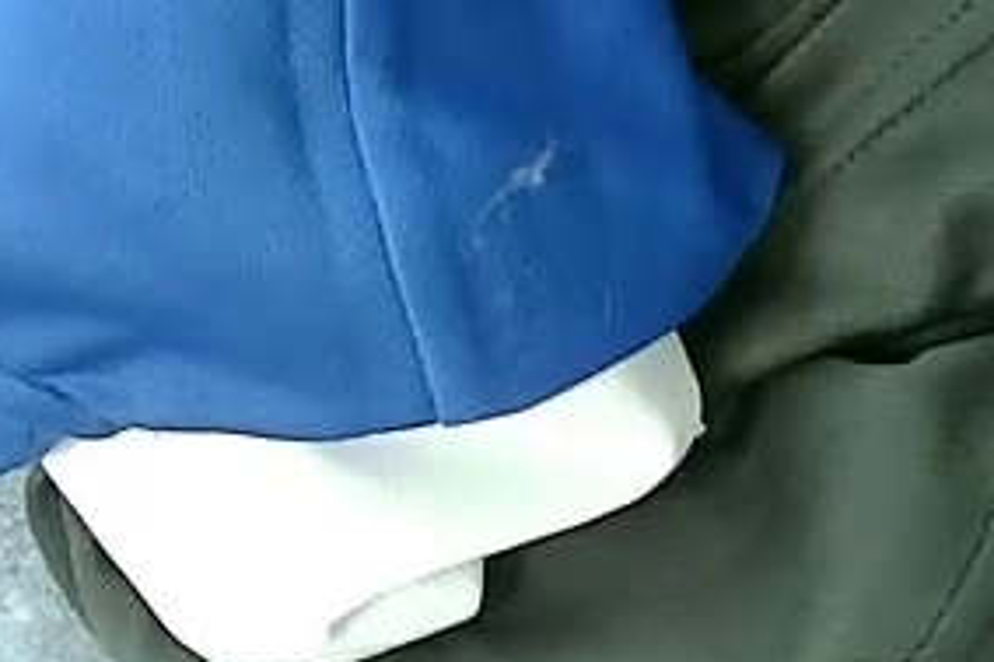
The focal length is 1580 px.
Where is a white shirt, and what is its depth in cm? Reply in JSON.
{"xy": [376, 506], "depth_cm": 21.8}
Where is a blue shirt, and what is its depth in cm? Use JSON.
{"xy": [145, 54], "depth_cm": 18.0}
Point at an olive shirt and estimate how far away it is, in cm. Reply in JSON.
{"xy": [918, 471], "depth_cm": 21.1}
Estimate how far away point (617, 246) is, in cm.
19.6
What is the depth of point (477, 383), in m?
0.19
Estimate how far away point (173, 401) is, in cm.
20.7
